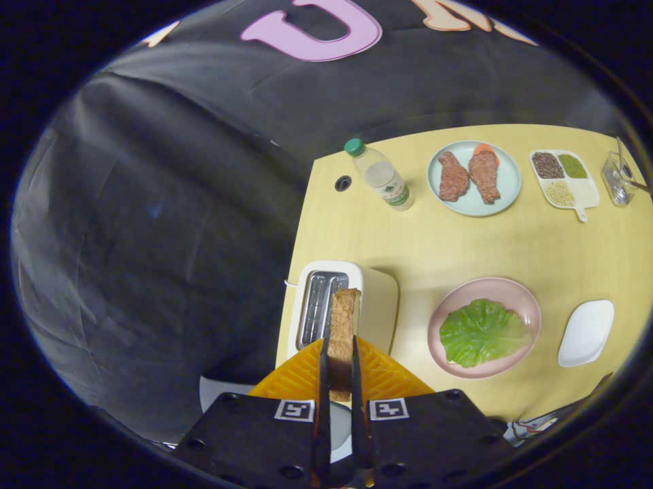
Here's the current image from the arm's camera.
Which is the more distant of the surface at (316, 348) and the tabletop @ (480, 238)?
tabletop @ (480, 238)

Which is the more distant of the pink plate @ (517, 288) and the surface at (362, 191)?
surface at (362, 191)

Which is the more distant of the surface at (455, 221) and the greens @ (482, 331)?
surface at (455, 221)

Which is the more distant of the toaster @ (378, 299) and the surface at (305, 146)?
surface at (305, 146)

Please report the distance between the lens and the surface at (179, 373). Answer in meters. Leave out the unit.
0.531

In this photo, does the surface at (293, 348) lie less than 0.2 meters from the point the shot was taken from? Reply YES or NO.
NO

